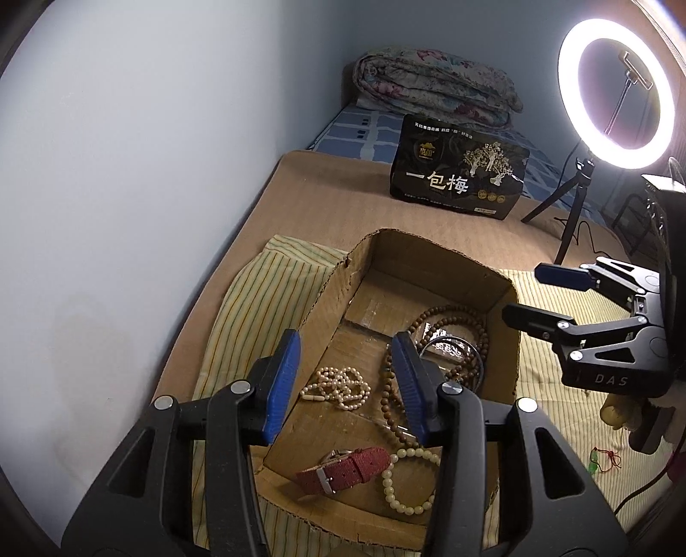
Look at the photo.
(1) Order the point at (349, 135) and the point at (448, 145) by distance to the camera: which is closest?
Solution: point at (448, 145)
(2) Order the point at (133, 335) and the point at (372, 164) by distance to the camera: which is closest?
Solution: point at (133, 335)
(3) Order the point at (356, 457) and the point at (401, 202) by distance to the camera: which is closest?
Solution: point at (356, 457)
(4) Say the depth of the point at (519, 160). In millimetres, please. Digits only.
Solution: 352
(5) Find the real distance, not the image one, between the point at (356, 457) and the point at (401, 202). In millimetres, please. Digits only.
Solution: 386
